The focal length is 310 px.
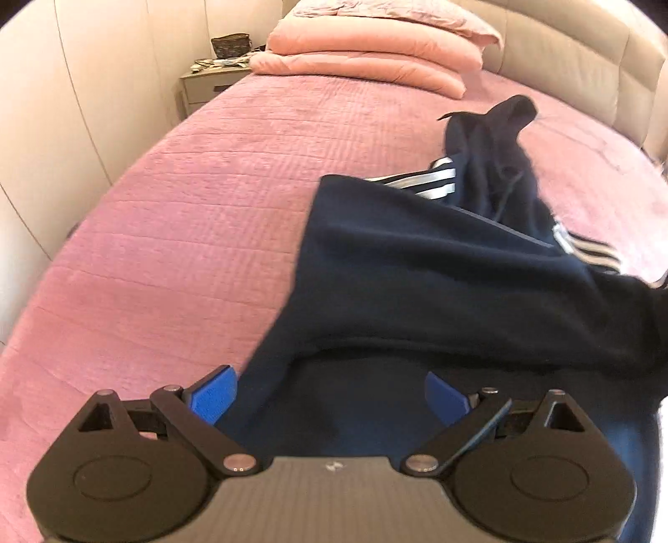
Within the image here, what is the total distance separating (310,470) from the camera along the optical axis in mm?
56

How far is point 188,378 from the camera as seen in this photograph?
9.36 inches

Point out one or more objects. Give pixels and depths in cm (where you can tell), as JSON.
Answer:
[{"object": "nightstand", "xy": [205, 84], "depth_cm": 113.0}, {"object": "padded beige headboard", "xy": [564, 46]}, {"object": "dark basket", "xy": [231, 44], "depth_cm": 115.9}, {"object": "bed", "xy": [175, 217], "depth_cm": 34.9}, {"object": "navy garment", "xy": [439, 267], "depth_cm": 26.1}]

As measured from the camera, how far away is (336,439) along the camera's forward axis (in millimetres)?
198

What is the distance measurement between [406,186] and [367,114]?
313 mm

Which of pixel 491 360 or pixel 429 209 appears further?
pixel 429 209

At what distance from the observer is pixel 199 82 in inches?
44.11

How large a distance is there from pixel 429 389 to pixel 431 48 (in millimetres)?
849

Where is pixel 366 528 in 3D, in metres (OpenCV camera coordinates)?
(0.006, 0.040, 0.041)

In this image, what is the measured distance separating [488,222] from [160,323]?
349mm

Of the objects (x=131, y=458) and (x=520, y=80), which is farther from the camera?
(x=520, y=80)

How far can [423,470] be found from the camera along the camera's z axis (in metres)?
0.056

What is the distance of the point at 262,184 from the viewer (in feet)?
1.275

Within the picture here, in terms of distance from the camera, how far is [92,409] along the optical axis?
2.72 inches

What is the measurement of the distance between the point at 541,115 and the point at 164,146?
104.0 cm

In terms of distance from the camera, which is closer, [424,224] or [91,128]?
[424,224]

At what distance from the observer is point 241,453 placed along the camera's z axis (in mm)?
62

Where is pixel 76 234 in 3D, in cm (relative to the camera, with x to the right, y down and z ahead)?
(-37.6, -8.2, 33.3)
